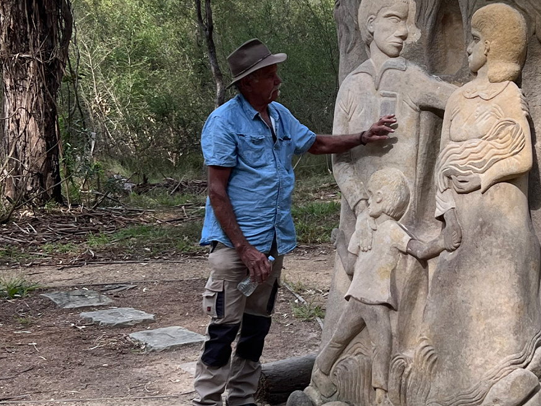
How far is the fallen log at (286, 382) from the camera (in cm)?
410.2
